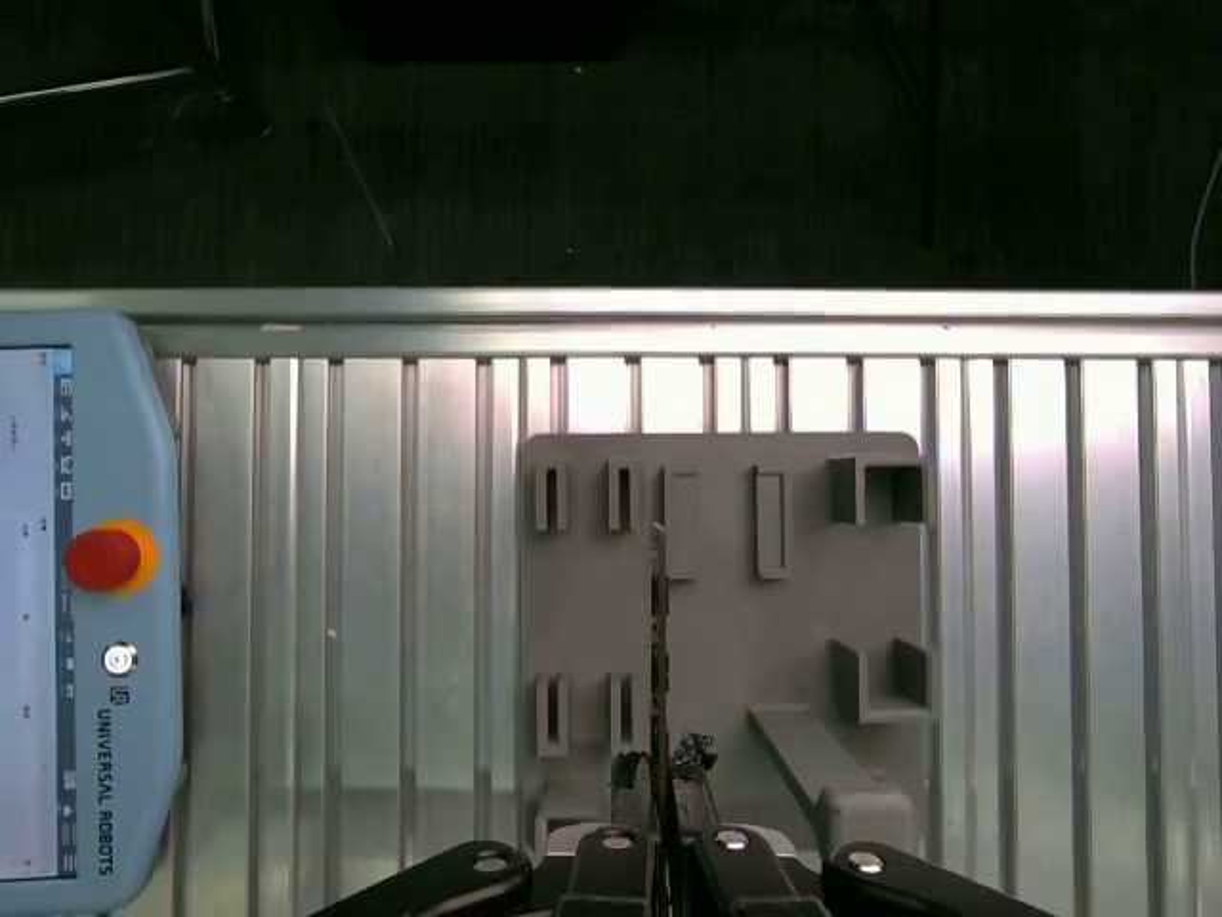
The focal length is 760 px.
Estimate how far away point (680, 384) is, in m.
0.402
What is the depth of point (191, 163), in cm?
119.9
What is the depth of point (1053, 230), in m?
1.208
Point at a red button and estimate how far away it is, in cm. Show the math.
Location: (104, 554)
Edges: (103, 530), (103, 591)
Apparent size = 591 - 530 = 61 px
True size ≈ 2.8 cm
Distance = focal length * true size / apparent size = 760 * 2.8 / 61 = 34.9 cm
